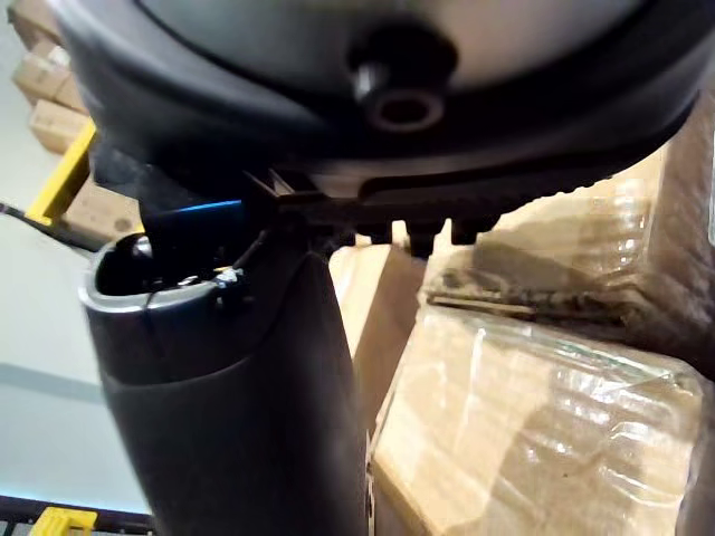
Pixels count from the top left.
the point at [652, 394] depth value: 9 cm.
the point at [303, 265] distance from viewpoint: 7 cm.
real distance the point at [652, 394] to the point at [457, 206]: 8 cm.
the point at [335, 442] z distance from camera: 7 cm.
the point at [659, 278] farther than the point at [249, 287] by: 4 cm.
